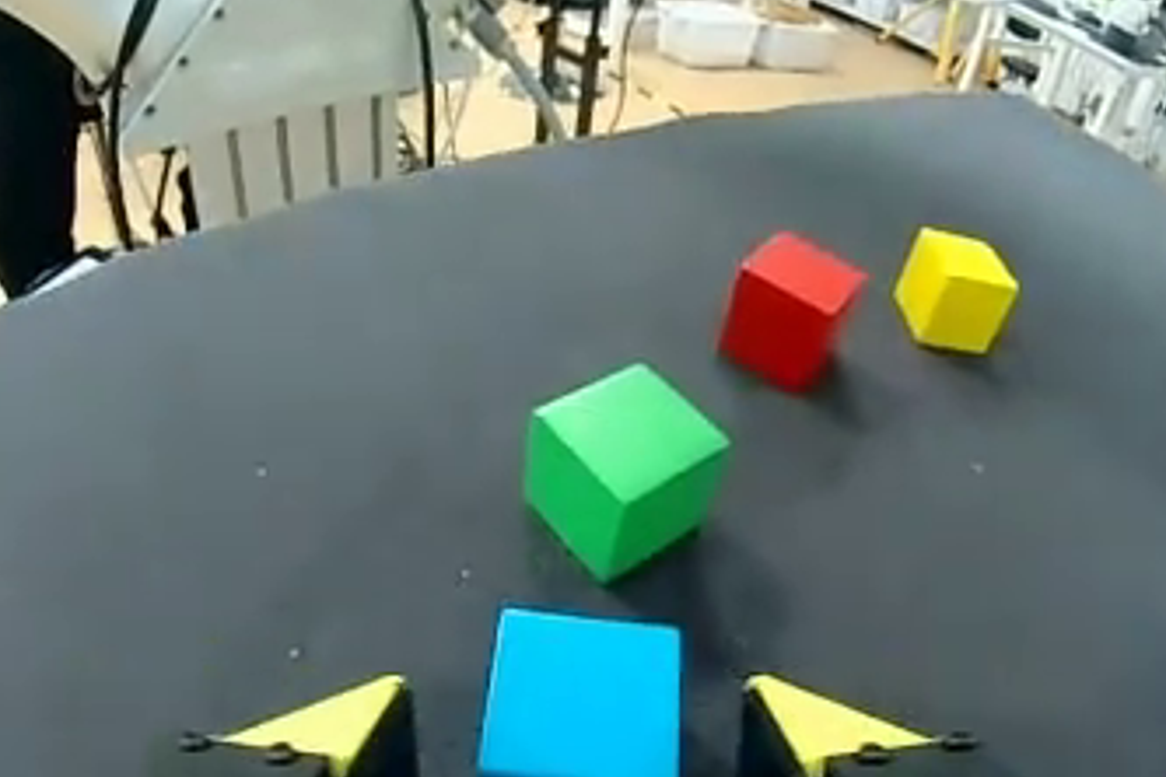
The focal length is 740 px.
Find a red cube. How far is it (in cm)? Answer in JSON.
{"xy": [796, 292], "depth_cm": 19.7}
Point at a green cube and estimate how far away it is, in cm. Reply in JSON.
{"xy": [625, 463], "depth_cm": 14.4}
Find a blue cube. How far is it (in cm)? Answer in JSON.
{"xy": [586, 691], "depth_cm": 10.8}
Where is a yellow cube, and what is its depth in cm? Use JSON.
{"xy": [957, 292], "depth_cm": 22.7}
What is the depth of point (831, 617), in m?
0.157
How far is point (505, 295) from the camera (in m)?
0.228
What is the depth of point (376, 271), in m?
0.232
